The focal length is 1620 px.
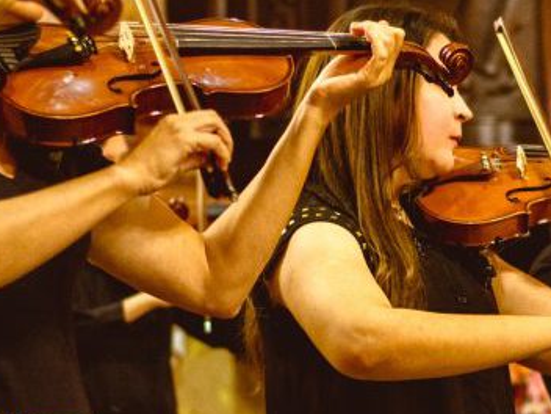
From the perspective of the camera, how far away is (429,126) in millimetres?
2476

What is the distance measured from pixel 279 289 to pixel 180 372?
3.53 m

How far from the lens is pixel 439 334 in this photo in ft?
7.09

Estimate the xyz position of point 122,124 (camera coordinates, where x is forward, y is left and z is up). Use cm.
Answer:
(200, 19, 10)

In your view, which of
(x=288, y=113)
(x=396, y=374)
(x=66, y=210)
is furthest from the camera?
(x=288, y=113)

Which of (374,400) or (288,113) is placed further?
(288,113)

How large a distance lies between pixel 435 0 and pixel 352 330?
3799mm

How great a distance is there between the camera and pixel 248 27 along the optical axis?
2289mm

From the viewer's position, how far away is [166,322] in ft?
12.6

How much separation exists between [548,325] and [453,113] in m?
0.43

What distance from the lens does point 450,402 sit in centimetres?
233

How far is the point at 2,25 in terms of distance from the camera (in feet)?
6.56

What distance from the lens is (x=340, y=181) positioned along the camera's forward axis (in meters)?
2.42

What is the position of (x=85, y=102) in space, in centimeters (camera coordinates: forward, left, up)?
(197, 23, 13)

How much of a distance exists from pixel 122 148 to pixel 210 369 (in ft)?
3.37

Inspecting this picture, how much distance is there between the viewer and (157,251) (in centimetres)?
208

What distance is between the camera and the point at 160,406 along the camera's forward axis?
12.3ft

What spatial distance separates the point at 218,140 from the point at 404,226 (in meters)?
0.70

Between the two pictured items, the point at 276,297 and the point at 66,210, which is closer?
the point at 66,210

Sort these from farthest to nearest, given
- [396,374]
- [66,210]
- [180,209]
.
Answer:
1. [180,209]
2. [396,374]
3. [66,210]

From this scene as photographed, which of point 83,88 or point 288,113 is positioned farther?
point 288,113

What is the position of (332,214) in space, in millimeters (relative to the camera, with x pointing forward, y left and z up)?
(2328, -82, -10)

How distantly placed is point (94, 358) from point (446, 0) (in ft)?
8.48
